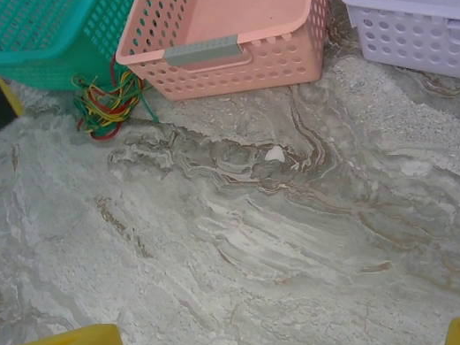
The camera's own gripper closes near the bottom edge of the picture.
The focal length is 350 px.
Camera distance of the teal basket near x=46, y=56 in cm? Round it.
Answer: 36 centimetres
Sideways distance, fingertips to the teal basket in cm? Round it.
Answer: Left 25 centimetres
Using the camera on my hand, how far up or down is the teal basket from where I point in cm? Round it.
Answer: Up 6 centimetres
